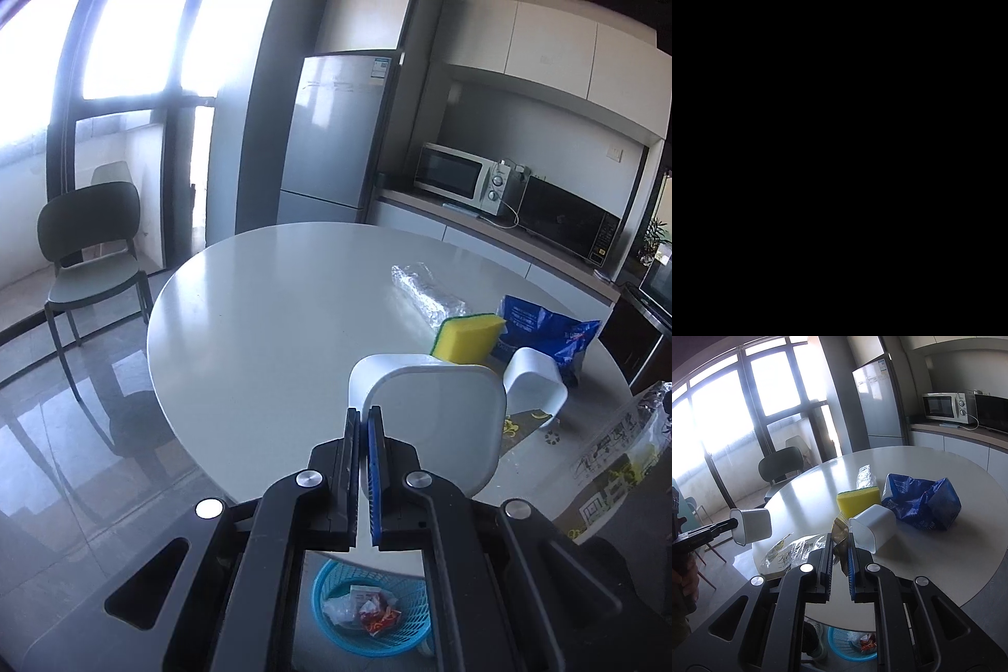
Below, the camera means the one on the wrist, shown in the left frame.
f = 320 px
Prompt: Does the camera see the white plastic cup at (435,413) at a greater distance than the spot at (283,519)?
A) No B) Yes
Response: B) Yes

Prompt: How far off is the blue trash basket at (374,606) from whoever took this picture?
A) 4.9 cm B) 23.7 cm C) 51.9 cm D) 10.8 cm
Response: C) 51.9 cm

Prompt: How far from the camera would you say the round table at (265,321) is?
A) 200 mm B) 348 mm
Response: B) 348 mm

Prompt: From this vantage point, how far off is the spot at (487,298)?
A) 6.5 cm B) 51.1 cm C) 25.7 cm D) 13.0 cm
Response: B) 51.1 cm

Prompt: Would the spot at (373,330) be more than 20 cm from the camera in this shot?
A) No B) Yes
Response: B) Yes

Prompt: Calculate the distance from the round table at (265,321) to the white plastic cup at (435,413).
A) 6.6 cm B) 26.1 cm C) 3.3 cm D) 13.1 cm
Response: B) 26.1 cm

